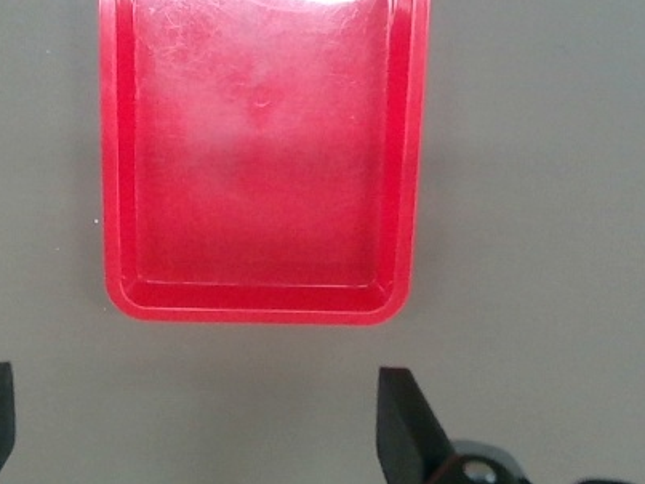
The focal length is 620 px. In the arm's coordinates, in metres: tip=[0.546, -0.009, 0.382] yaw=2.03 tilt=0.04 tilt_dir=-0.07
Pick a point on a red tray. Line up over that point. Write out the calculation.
Red tray: pixel (261, 122)
Spot straight below the gripper: (234, 157)
Offset right in the image ≈ 0.024 m
Offset up in the image ≈ 0.031 m
Image right, in the arm's axes = (cos(yaw), sin(yaw)) = (cos(2.03), sin(2.03)) = (-0.443, 0.896)
Image up, in the arm's axes = (-sin(yaw), cos(yaw)) = (-0.896, -0.443)
Move = offset right × image right + offset up × image up = 0.024 × (-0.443, 0.896) + 0.031 × (-0.896, -0.443) = (-0.038, 0.008) m
Target = tip + move = (0.546, -0.009) + (-0.038, 0.008) = (0.508, -0.001) m
Distance to move = √((-0.038)² + 0.008²) = 0.039 m
Lined up already (within 0.02 m)? 0.039 ≥ 0.02, so no
